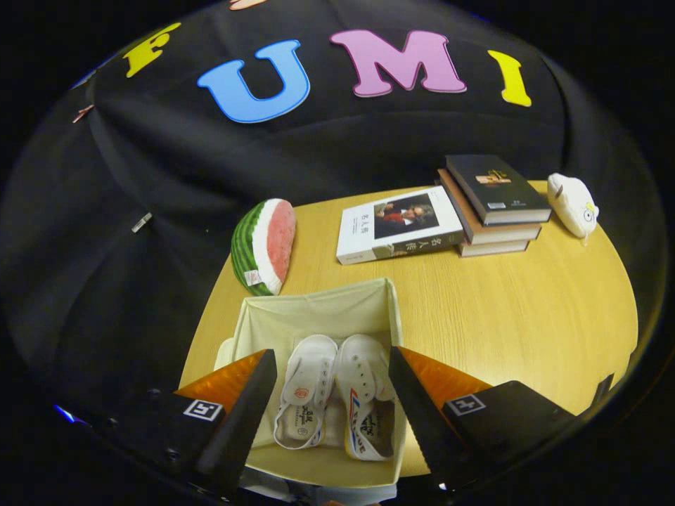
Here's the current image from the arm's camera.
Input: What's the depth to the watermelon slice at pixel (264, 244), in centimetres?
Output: 47.5 centimetres
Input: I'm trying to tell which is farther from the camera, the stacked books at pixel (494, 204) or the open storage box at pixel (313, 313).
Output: the stacked books
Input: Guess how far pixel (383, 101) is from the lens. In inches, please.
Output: 20.5 inches
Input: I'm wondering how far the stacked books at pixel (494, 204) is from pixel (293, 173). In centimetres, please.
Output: 59.7 centimetres
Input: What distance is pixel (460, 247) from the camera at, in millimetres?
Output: 429 millimetres
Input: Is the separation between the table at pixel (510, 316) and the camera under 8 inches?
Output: no
